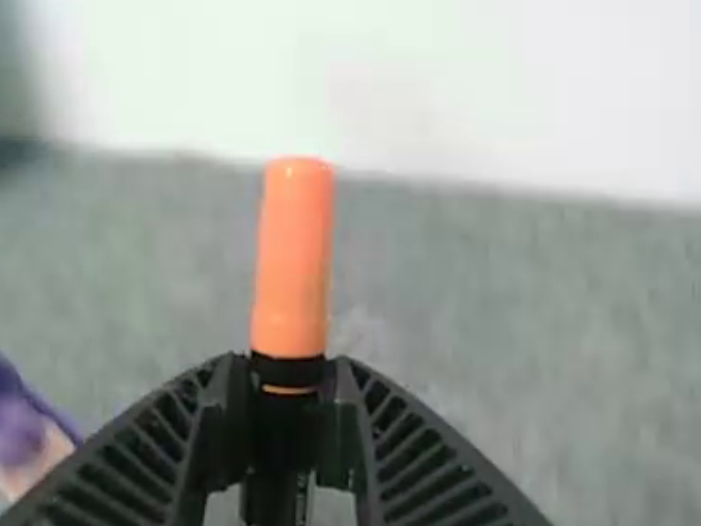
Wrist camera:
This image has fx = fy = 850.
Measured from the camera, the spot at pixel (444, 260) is 44.8 cm away.
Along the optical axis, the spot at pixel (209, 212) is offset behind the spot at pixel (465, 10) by 7.4 cm.
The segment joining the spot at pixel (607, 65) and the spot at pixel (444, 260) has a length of 12.8 cm.
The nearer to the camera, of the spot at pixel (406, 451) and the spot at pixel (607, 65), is the spot at pixel (406, 451).
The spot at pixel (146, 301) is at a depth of 45.3 cm.
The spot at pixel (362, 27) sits 45.7 cm from the camera.
